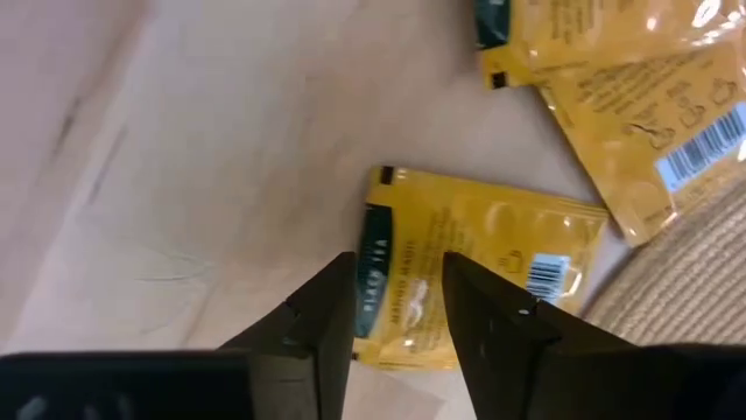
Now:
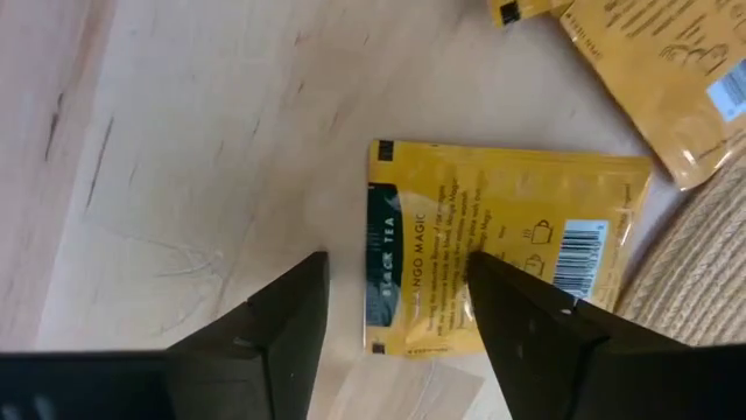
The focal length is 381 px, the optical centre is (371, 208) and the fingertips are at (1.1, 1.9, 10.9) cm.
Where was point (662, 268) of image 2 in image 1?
[608, 311]
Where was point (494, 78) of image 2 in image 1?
[483, 130]
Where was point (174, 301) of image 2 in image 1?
[159, 306]
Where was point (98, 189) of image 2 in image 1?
[102, 192]
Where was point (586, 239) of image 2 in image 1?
[550, 272]
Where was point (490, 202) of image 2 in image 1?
[474, 231]
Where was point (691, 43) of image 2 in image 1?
[645, 124]
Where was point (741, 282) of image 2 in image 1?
[672, 330]
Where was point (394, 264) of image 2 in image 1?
[379, 282]
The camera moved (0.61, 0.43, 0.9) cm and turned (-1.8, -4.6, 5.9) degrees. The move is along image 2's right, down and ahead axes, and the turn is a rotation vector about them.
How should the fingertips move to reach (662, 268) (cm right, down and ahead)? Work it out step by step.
In image 1: (608, 311)
Lens distortion: small
Corrected for the turn = (608, 311) rotated by (1.8, 4.6, -5.9) degrees = (660, 276)
Parallax in y = 276 - 268 = 8 px, too small to triangulate
Depth ≈ 11.2 cm
Right of the camera ≈ 8.7 cm
Down from the camera ≈ 1.8 cm
Offset = (right, down, depth) - fingertips = (8.7, 1.8, 11.2) - (1.1, 1.9, 10.9) = (7.6, -0.1, 0.3) cm
Between the fingers? no
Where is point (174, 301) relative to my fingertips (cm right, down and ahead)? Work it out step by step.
In image 1: (159, 306)
Lens distortion: small
Corrected for the turn = (159, 306) rotated by (1.8, 4.6, -5.9) degrees = (209, 309)
Parallax in x = 209 - 174 = 35 px
Pixels from centre = 209 - 371 = -162 px
Depth = (focal length × move right - pixels from centre × move ahead) / parallax = (381 × 0.61 - (-162) × 0.9) / 35 = (232.41 - (-145.8)) / 35 = 378.21 / 35 = 10.8 cm
Right of the camera = (x - centre x) × depth / focal length = (174 - 371) × 10.8 / 381 = -5.6 cm
Down from the camera = (y - centre y) × depth / focal length = (301 - 208) × 10.8 / 381 = 2.6 cm
Offset = (right, down, depth) - fingertips = (-5.6, 2.6, 10.8) - (1.1, 1.9, 10.9) = (-6.7, 0.7, -0.1) cm
Between the fingers? no
